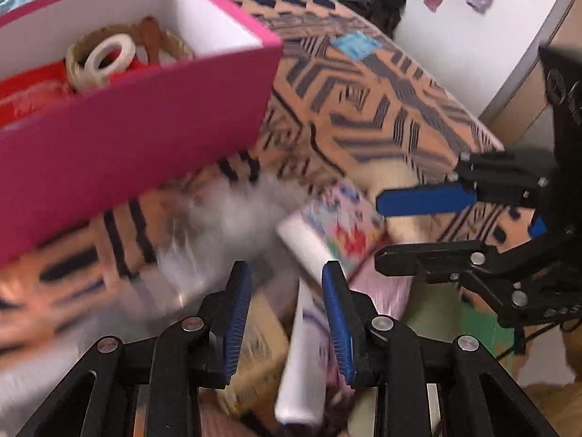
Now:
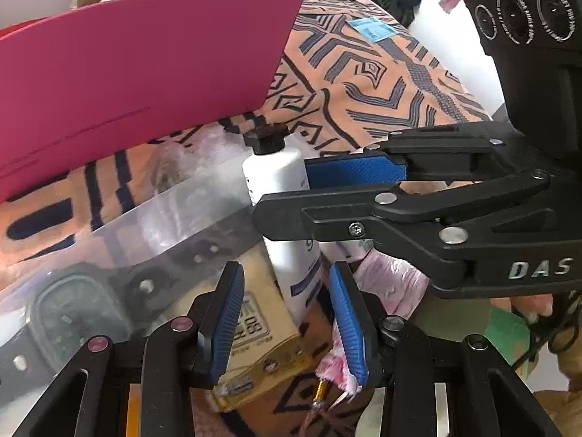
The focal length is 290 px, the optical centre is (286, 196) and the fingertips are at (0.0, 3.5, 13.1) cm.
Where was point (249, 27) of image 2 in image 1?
[237, 88]
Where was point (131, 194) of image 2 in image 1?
[150, 240]
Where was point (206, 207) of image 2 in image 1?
[217, 252]
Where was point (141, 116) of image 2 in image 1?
[145, 168]
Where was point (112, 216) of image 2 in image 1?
[135, 262]
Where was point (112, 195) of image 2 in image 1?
[132, 241]
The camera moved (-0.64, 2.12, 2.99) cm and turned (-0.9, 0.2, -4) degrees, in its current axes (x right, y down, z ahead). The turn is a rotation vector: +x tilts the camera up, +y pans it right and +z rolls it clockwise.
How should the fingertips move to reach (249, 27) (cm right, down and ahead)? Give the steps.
In image 1: (237, 88)
Lens distortion: too large to triangulate
Estimated depth ≈ 15.0 cm
Right of the camera ≈ -2.2 cm
Down from the camera ≈ -10.1 cm
From the fingertips = (right, down, depth) − fingertips = (-2.2, -10.1, 15.0) − (0.0, 3.5, 13.1) = (-2.2, -13.6, 1.9) cm
Would closing now pinch that exact spot? no
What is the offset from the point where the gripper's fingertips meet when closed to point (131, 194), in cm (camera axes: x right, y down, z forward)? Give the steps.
In image 1: (150, 240)
Lens distortion: too large to triangulate
Estimated depth ≈ 15.0 cm
Right of the camera ≈ -8.9 cm
Down from the camera ≈ -0.1 cm
From the fingertips = (right, down, depth) − fingertips = (-8.9, -0.1, 15.0) − (0.0, 3.5, 13.1) = (-8.9, -3.6, 1.9) cm
Would closing now pinch that exact spot? no
